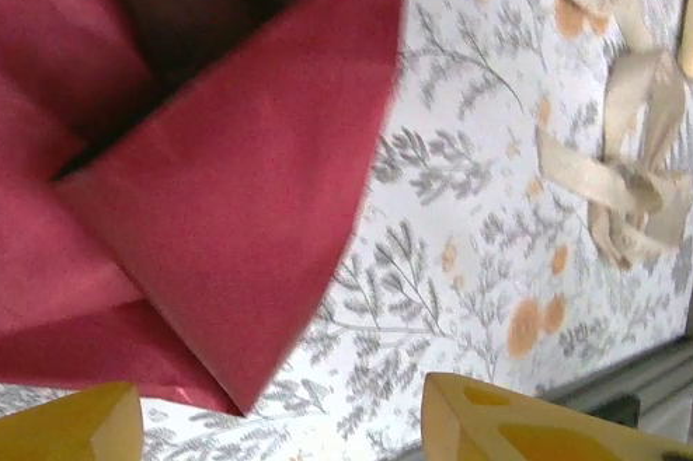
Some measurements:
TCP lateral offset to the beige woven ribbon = Right by 27.2cm
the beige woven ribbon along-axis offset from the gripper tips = 29.0cm
